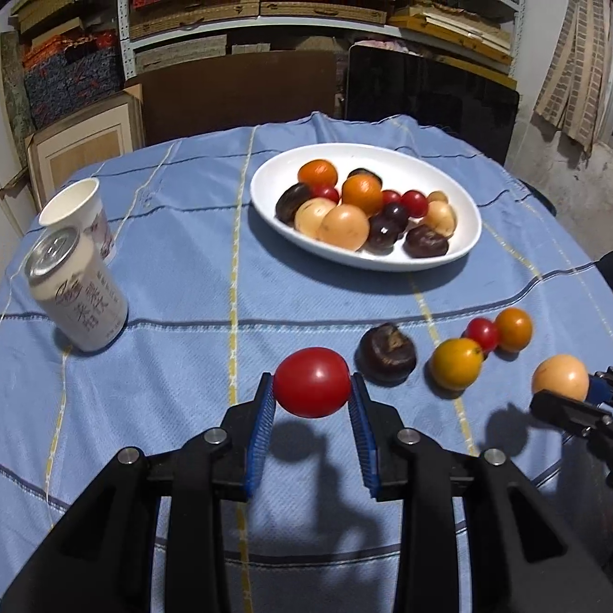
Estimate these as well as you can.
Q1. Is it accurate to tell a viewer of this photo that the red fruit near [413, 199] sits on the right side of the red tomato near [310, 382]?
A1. yes

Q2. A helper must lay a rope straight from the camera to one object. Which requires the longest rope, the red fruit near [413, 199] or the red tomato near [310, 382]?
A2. the red fruit

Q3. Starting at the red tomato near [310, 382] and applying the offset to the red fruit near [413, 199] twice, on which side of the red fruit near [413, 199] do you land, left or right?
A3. right

